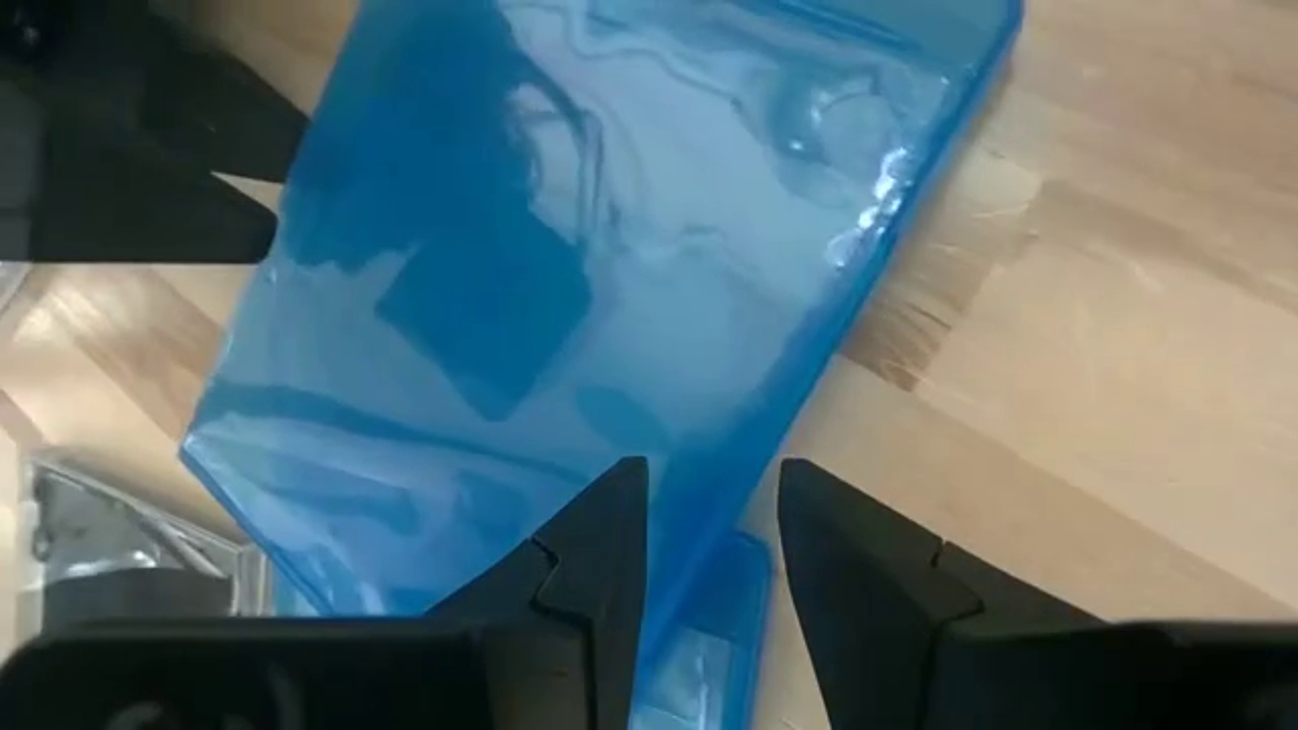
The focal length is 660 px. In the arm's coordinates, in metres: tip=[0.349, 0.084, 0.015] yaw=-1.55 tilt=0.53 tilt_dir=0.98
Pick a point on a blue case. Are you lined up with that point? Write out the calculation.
Blue case: at (611, 181)
Where the gripper would land: (758, 454)
Offset right in the image ≈ -0.033 m
Offset up in the image ≈ 0.057 m
Image right, in the arm's axes = (cos(yaw), sin(yaw)) = (cos(-1.55), sin(-1.55)) = (0.021, -1.000)
Image up, in the arm's axes = (-sin(yaw), cos(yaw)) = (1.000, 0.021)
Move = offset right × image right + offset up × image up = -0.033 × (0.021, -1.000) + 0.057 × (1.000, 0.021) = (0.056, 0.034) m
Goal = tip + move = (0.349, 0.084) + (0.056, 0.034) = (0.405, 0.118) m
Distance to move = √(0.056² + 0.034²) = 0.066 m
Lined up (within 0.02 m)? 0.066 ≥ 0.02, so no
